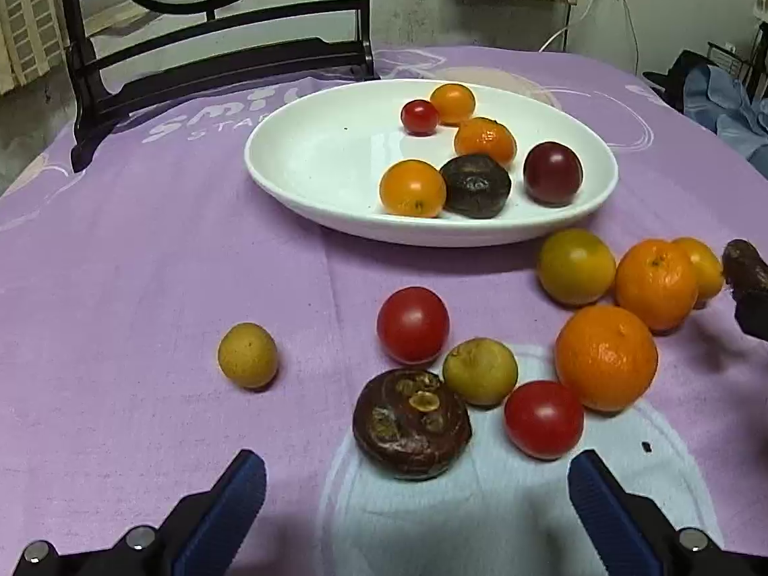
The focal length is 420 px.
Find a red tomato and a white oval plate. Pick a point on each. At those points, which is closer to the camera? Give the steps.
Red tomato: at (543, 417), depth ≈ 13.7 cm
White oval plate: at (307, 160), depth ≈ 27.4 cm
Depths: 13.7 < 27.4
Closer to the camera: red tomato
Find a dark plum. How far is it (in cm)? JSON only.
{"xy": [552, 173], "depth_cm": 22.3}
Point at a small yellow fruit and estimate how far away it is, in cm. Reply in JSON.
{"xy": [247, 355], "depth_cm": 15.1}
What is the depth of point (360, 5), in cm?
33.6
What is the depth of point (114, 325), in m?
0.178
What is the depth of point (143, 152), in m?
0.303
